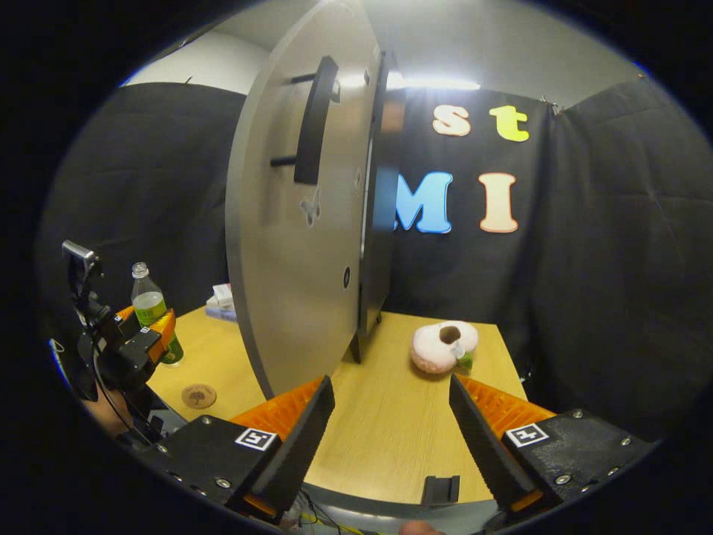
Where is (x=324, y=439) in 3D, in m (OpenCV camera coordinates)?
(-0.074, 0.358, 0.329)

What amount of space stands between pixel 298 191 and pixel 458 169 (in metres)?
0.881

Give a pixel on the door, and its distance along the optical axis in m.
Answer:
(298, 244), 0.242 m

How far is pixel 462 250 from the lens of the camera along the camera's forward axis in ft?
2.874

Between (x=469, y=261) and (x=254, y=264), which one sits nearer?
(x=254, y=264)

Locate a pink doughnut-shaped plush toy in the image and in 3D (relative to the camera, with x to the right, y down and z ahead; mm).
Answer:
(443,348), at (205, 220, 511)

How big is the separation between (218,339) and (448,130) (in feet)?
4.213

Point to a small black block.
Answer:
[441,489]

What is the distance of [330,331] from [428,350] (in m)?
0.279

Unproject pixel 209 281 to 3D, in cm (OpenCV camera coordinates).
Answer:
(-72.5, 7.3, 99.8)

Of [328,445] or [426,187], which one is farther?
[426,187]

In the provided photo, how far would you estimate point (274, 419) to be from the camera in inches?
3.54

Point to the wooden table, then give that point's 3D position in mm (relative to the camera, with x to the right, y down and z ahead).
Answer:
(388, 416), at (52, 342, 391)

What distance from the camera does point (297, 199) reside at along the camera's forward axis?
0.222m

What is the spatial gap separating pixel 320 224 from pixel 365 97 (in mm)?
298

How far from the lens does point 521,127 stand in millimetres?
721

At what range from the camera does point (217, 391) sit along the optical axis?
412 millimetres

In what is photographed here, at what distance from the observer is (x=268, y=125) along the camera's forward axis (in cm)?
14.5

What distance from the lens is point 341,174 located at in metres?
0.318

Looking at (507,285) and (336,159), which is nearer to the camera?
(336,159)

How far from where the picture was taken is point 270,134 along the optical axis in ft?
0.498
